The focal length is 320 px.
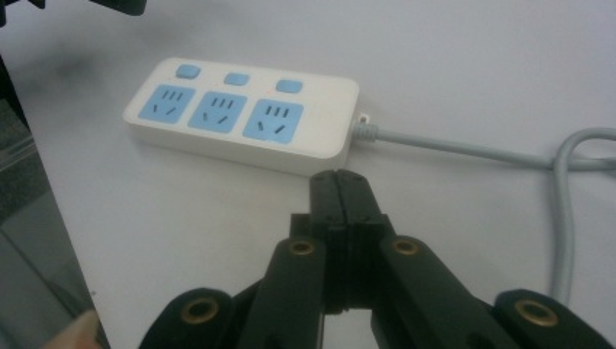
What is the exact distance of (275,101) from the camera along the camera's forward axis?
221 mm

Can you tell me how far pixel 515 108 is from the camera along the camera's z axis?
0.765 feet

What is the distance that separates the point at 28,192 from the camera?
1.005 metres

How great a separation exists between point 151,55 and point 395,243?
319 millimetres

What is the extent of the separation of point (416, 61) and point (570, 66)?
0.117 m

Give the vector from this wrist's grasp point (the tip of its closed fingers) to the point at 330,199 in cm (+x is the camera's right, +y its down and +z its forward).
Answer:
(-0.2, 0.1, -2.0)

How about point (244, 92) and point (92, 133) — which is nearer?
point (244, 92)

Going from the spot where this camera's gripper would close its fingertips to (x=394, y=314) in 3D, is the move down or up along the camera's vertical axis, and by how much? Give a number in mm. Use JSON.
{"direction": "down", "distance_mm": 21}

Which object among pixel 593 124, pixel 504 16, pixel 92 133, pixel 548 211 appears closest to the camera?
pixel 548 211

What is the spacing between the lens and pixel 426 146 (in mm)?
208

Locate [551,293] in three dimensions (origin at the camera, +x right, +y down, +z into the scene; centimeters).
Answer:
(13.2, 6.4, 17.0)

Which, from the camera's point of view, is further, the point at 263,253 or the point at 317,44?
the point at 317,44

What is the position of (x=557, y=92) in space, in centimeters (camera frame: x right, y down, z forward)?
(18.9, -6.2, 23.6)

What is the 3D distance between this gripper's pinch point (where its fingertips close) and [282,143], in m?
0.096

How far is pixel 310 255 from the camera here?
68 mm

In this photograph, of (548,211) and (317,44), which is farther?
(317,44)

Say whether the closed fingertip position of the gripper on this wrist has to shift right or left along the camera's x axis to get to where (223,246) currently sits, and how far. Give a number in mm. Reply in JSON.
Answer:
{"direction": "left", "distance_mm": 63}

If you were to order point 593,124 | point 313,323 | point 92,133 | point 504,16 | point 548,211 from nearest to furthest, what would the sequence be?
point 313,323
point 548,211
point 593,124
point 92,133
point 504,16

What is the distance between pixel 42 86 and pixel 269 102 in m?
0.241

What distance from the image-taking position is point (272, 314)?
0.169 feet

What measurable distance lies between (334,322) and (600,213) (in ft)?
0.565

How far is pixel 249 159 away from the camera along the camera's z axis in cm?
22.0

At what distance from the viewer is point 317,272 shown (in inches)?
2.46

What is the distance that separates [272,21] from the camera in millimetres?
315

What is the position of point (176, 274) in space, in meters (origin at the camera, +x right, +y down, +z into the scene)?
(-0.082, 0.062, 0.196)

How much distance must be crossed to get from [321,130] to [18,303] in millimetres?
259
